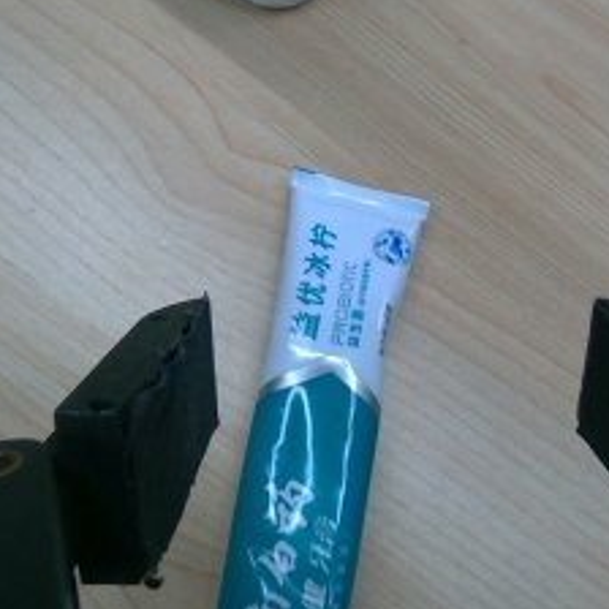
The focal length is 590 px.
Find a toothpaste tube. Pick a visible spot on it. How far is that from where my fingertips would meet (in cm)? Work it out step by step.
Where the fingertips would meet: at (396, 333), depth ≈ 11.2 cm
Toothpaste tube: at (352, 235), depth ≈ 18.4 cm
Forward = object depth - fingertip depth = 18.4 - 11.2 = 7.2 cm
Right of the fingertips ≈ -0.8 cm
Down from the fingertips ≈ -2.6 cm
Straight-line distance = √(forward² + right² + down²) = √(7.2² + (-0.8)² + (-2.6)²) = 7.7 cm
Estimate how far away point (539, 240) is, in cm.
21.2
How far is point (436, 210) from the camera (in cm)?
20.8
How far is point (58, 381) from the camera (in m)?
0.167
